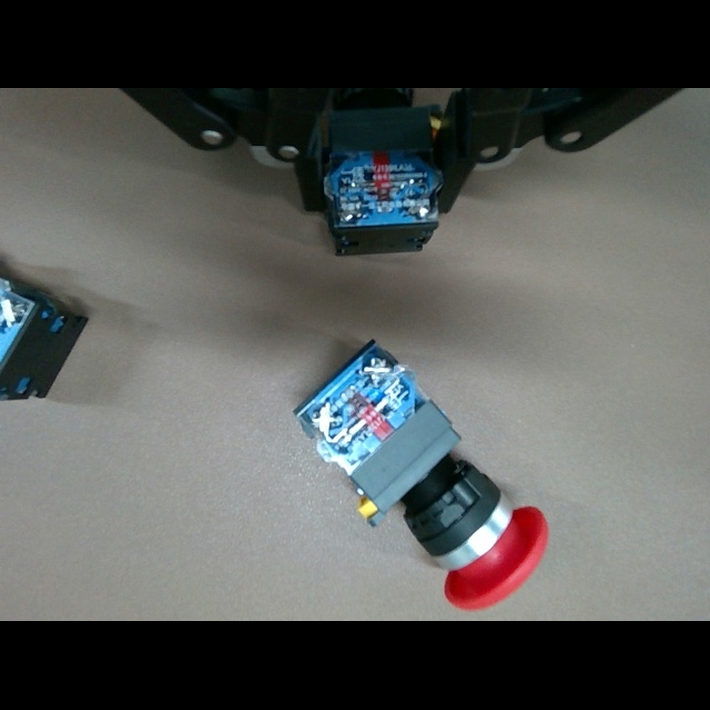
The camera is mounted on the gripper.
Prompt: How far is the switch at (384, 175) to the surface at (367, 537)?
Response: About 11.9 cm

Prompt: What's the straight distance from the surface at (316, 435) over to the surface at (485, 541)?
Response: About 5.6 cm

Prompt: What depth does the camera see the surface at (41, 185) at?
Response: About 15.8 cm

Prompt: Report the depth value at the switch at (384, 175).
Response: About 13.2 cm

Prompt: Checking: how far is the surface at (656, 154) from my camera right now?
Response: About 16.5 cm

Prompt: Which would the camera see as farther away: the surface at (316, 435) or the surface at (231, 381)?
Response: The surface at (231, 381)

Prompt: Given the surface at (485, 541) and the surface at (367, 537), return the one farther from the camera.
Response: The surface at (367, 537)

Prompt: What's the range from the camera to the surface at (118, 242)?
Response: About 15.6 cm

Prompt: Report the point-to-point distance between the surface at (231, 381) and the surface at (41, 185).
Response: About 10.2 cm

